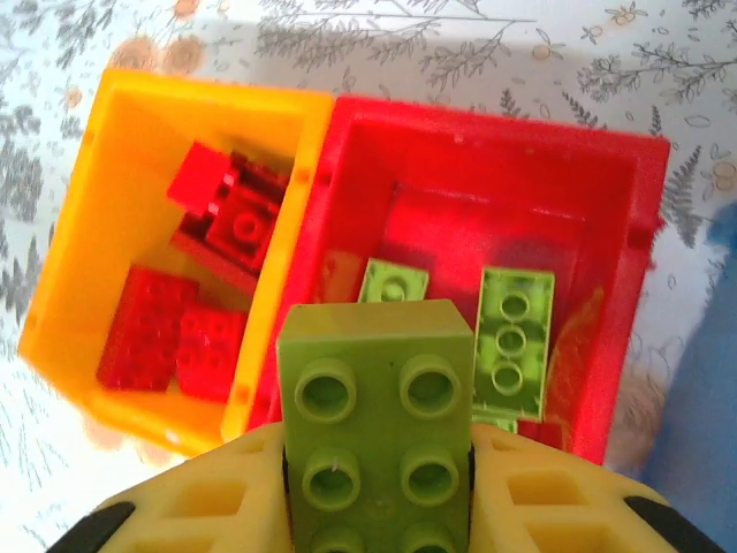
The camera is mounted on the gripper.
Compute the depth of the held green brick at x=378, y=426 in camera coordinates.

7.2 centimeters.

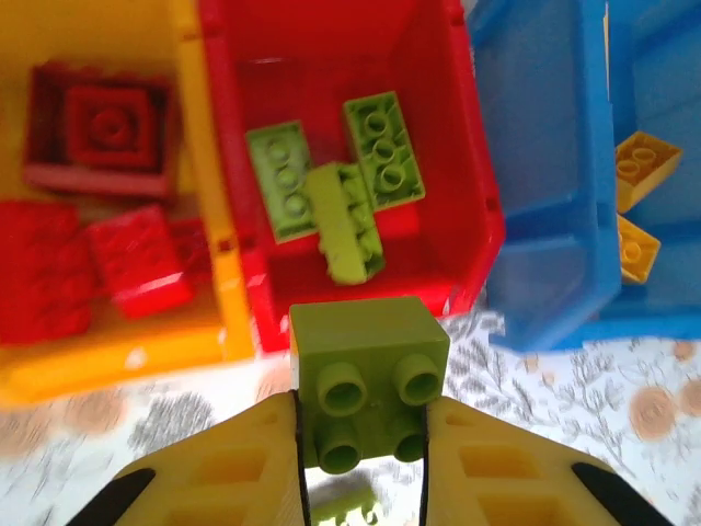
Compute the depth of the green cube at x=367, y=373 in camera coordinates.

8.6 centimeters.

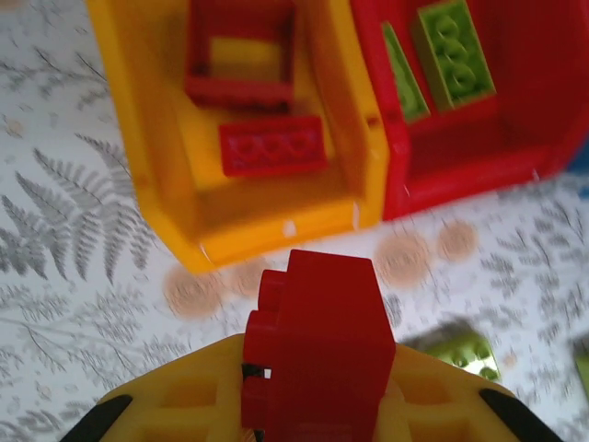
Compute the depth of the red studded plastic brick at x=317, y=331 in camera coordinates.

5.6 centimeters.

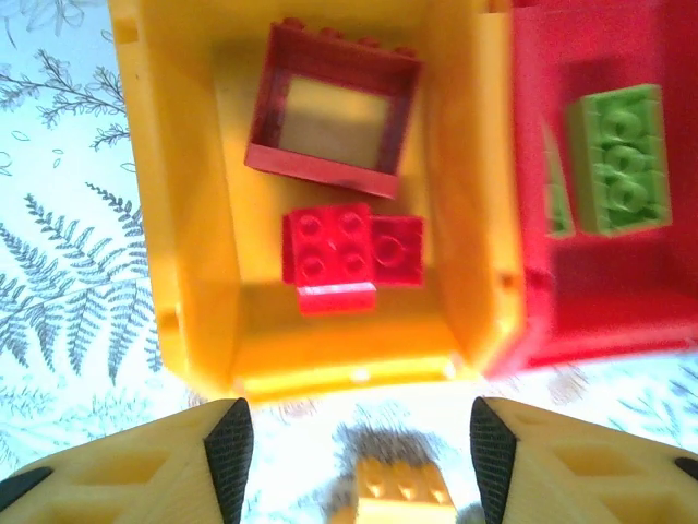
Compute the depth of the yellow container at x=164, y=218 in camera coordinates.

13.3 centimeters.

